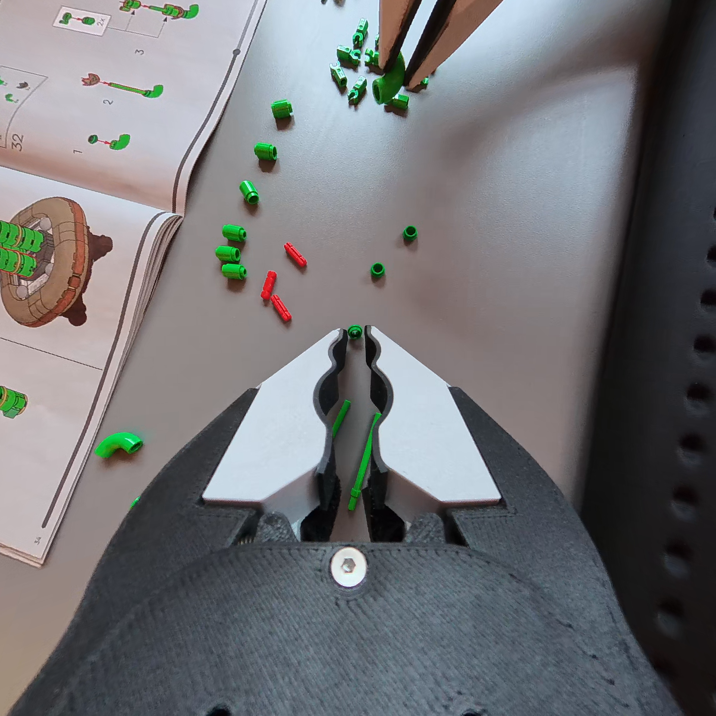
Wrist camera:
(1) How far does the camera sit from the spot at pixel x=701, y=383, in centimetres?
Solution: around 12.9 cm
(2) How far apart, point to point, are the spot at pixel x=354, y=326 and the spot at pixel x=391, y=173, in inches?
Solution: around 3.6 in
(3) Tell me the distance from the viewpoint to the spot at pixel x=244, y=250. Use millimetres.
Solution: around 169 mm
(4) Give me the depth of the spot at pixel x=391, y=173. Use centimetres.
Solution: around 17.2 cm
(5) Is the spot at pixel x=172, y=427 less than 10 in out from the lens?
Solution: yes
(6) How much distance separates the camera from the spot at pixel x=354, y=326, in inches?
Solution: around 6.2 in
